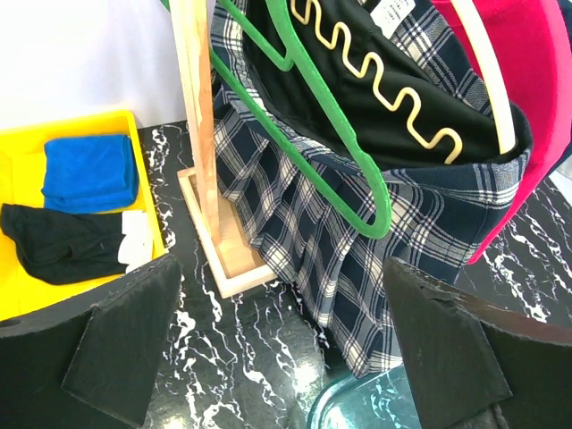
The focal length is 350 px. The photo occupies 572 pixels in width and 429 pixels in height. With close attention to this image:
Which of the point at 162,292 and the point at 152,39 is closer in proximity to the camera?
the point at 162,292

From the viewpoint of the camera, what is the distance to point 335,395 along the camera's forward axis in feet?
1.748

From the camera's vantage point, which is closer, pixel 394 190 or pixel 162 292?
pixel 162 292

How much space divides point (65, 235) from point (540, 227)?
936 mm

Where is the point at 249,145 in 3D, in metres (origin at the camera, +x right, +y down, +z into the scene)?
(-0.055, -0.107, 0.513)

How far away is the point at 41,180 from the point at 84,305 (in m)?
0.680

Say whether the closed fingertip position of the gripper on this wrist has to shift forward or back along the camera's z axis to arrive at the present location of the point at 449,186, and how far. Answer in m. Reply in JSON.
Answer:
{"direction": "forward", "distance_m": 0.101}

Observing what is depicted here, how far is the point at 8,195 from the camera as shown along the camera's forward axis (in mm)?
593

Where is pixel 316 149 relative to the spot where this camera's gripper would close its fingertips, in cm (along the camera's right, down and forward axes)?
(2.8, -8.0, 16.3)

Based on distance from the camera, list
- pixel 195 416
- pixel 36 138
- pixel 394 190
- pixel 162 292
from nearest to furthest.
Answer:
pixel 162 292, pixel 394 190, pixel 195 416, pixel 36 138

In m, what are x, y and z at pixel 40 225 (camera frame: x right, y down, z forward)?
(-0.416, 0.013, 0.582)

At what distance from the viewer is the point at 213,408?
517 millimetres

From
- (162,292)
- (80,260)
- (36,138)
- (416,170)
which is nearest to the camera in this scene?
(162,292)

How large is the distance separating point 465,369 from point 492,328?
0.64 inches

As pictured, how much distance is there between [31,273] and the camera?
55.5cm

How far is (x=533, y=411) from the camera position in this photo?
0.063 meters

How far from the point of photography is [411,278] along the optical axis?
0.383 feet

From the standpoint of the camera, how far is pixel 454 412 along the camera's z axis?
87 mm

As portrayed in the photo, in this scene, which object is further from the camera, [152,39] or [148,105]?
[148,105]

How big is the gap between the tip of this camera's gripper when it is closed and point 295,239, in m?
0.377

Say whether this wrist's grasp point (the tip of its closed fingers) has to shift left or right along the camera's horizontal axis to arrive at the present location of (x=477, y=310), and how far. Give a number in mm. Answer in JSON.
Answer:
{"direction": "right", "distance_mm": 50}

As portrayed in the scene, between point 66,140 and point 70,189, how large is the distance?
0.109m

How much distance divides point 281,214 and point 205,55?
0.297m

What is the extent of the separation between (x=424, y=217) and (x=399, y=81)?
11.8 cm

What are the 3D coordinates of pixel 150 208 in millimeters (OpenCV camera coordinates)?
(-228, -15, 580)

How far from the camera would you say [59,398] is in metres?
0.070

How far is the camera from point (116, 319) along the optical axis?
0.092 m
